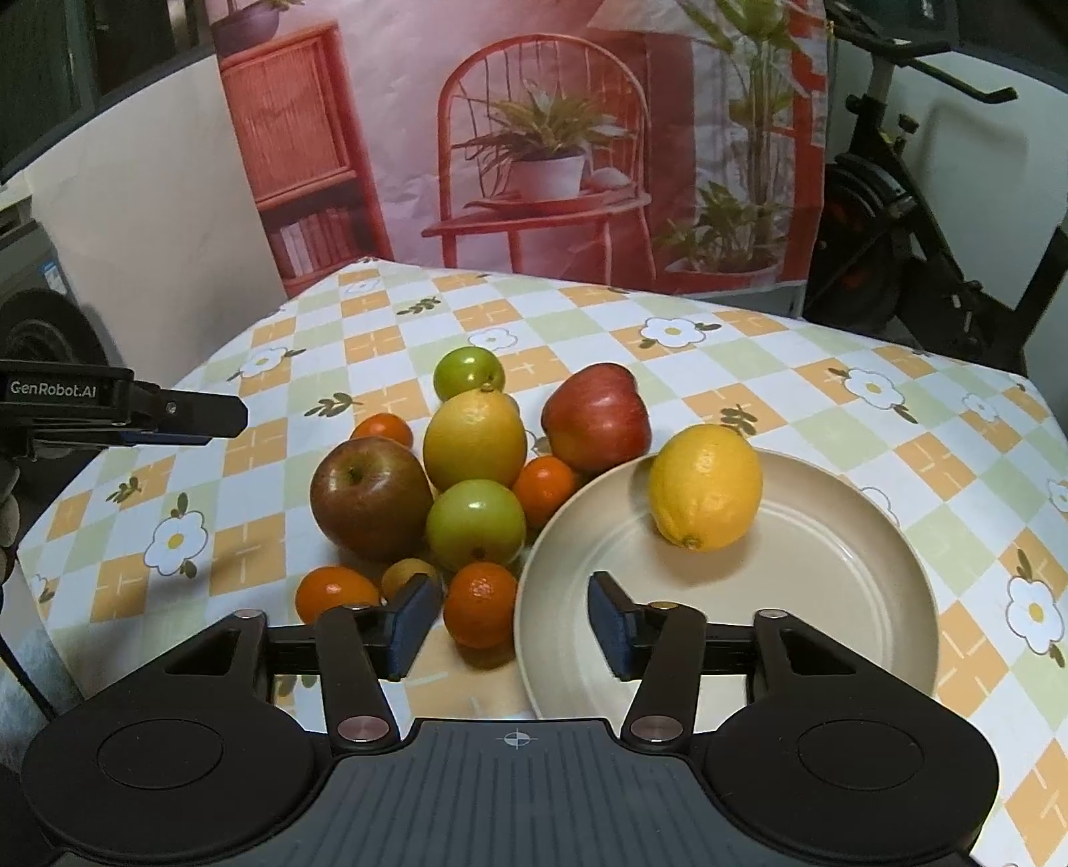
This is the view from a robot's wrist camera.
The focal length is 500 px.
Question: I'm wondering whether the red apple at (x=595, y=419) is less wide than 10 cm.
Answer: Yes.

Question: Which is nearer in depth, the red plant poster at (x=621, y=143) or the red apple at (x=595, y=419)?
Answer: The red apple.

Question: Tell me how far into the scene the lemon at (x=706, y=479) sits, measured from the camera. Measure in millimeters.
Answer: Around 206 mm.

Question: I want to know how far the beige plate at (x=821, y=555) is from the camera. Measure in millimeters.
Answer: Around 213 mm.

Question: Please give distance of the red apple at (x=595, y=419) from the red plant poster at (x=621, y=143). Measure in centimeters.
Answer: Around 81.7 cm.

